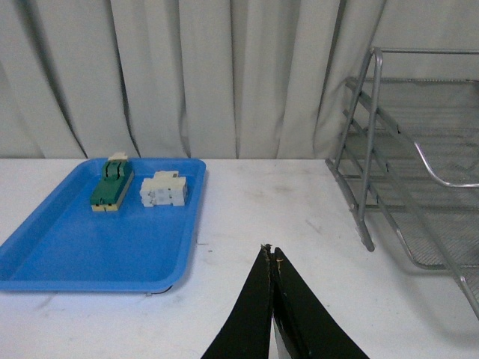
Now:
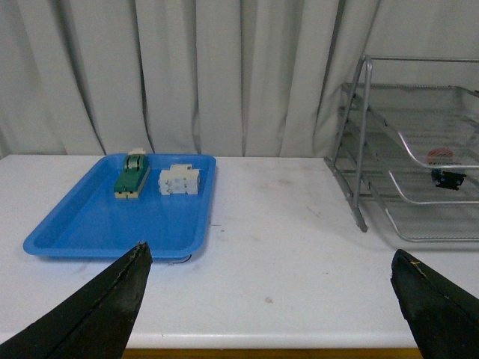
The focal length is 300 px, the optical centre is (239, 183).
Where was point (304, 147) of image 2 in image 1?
[304, 148]
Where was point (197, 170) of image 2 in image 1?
[183, 179]
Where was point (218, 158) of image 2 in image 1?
[208, 162]
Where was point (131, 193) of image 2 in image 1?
[109, 205]
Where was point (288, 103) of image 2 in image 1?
[285, 101]
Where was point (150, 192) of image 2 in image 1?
[131, 203]
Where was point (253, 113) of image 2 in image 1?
[246, 112]
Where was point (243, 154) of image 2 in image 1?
[237, 156]
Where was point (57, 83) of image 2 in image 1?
[25, 81]
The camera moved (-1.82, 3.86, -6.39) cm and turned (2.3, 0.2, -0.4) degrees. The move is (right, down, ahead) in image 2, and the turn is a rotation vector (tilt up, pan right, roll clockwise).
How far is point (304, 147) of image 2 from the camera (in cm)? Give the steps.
In image 1: (304, 148)
Lens distortion: small
Without the rotation = (304, 148) rotated by (-2.3, -0.2, 0.4) degrees = (303, 161)
Shift in y = 161 - 147 = 14 px
Pixels from centre = 161 - 183 = -22 px
Depth = (focal length × move down - pixels from centre × move ahead) / shift = (300 × 3.86 - (-22) × (-6.39)) / 14 = (1158 - 140.58) / 14 = 1017.42 / 14 = 72.7 cm
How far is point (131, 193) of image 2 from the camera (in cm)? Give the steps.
In image 1: (109, 205)
Lens distortion: small
Without the rotation = (109, 205) rotated by (-2.3, -0.2, 0.4) degrees = (107, 216)
Shift in x = 107 - 131 = -24 px
Pixels from centre = 107 - 239 = -132 px
Depth = (focal length × move right - pixels from centre × move ahead) / shift = (300 × (-1.82) - (-132) × (-6.39)) / (-24) = (-546 - 843.48) / (-24) = -1389.48 / (-24) = 57.9 cm
